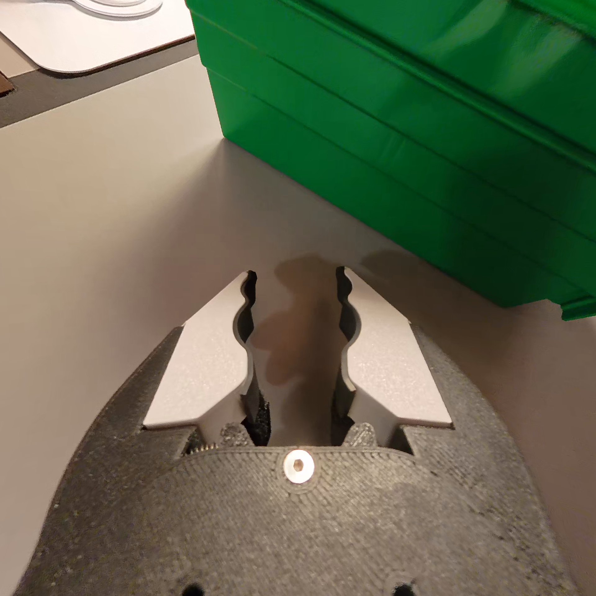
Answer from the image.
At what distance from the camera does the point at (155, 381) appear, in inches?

2.8 inches

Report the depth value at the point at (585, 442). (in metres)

0.161 metres

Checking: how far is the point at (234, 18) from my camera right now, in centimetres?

12.5 centimetres

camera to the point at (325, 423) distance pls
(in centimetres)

14.4 centimetres

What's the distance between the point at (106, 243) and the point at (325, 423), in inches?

7.0 inches

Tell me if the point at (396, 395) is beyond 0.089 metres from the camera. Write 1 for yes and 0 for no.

0

